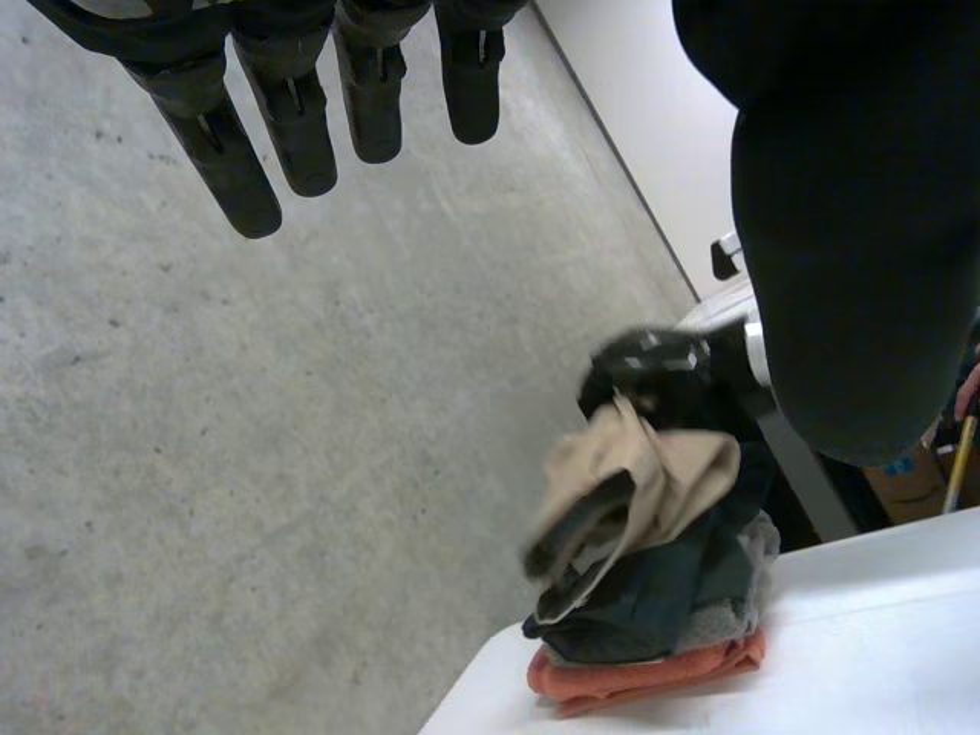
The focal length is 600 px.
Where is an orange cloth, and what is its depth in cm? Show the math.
Position in the image: (642, 677)
Opposite edges: (529, 684), (758, 666)
Size in the image = √((758 - 529)² + (684 - 666)²) = 230 px
Real size ≈ 22.2 cm
Depth = focal length × real size / size in the image = 600 × 22.2 / 230 = 57.9 cm
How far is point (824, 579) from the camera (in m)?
0.58
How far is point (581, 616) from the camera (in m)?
0.53
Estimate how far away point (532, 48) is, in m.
2.38
